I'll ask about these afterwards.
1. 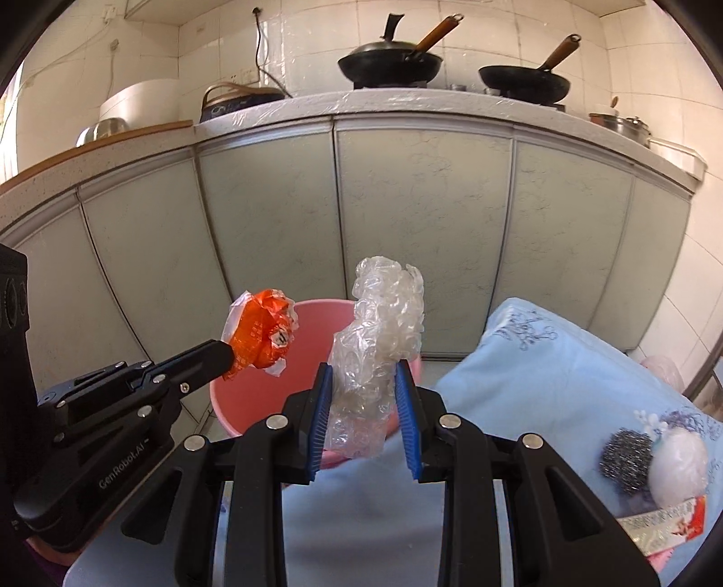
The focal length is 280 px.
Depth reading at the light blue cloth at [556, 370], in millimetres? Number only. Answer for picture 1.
244
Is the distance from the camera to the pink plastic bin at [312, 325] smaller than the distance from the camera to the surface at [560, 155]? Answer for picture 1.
yes
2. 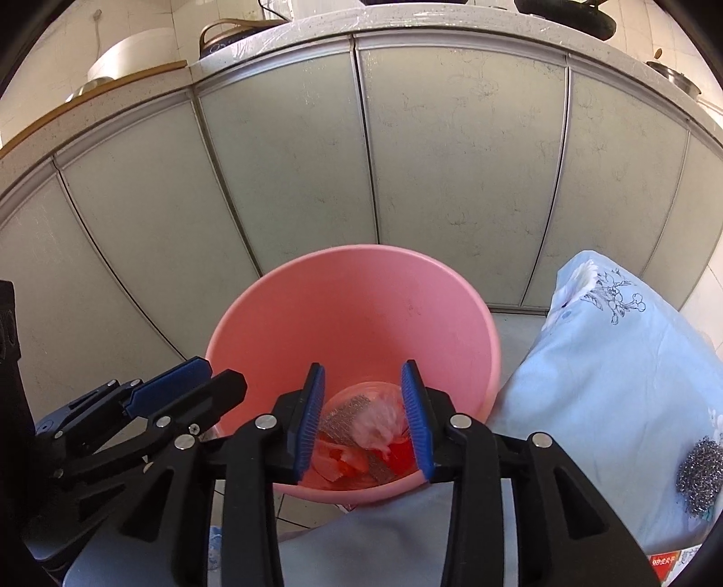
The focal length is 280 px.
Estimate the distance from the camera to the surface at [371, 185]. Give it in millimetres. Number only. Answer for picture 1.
581
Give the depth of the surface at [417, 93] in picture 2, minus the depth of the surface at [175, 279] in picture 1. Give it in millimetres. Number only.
-175
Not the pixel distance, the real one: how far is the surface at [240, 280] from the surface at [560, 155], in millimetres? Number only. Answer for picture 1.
922
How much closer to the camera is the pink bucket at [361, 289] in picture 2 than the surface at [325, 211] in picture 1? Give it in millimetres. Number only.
336
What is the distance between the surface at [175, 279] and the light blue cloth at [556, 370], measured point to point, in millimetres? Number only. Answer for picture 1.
751
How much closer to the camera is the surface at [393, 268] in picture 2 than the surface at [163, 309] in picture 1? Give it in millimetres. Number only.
259
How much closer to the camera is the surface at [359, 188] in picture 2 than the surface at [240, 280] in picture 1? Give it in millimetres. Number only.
220
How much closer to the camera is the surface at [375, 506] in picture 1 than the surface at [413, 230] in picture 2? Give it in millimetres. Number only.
454
